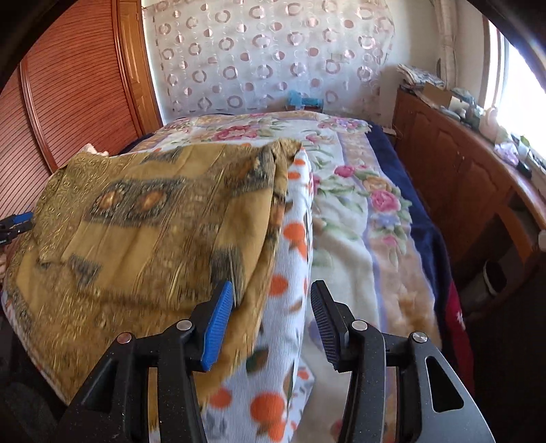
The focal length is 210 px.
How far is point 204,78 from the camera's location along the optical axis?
5.071ft

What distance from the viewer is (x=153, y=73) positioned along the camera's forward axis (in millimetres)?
1445

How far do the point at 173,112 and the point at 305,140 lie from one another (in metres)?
1.73

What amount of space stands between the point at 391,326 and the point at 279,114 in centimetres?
129.5

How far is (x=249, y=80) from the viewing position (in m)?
1.56

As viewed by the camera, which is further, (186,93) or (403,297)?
(186,93)

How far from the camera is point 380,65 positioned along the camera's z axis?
1227mm

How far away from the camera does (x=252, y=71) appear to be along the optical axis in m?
1.49

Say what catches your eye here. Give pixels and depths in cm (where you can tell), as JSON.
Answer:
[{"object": "wooden sideboard", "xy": [461, 177]}, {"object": "floral blanket", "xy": [358, 211], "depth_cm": 60.1}]

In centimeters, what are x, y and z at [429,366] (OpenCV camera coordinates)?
(5.8, 5.0, 4.9)

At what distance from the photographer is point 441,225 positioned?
0.99 metres

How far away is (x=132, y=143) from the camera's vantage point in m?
1.03

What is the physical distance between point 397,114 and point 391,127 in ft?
0.63

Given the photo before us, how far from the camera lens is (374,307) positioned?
0.40 meters

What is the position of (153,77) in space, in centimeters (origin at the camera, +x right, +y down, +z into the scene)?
(-123.9, -160.7, 148.3)

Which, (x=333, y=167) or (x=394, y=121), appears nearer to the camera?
(x=333, y=167)

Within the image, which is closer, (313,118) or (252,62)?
(313,118)
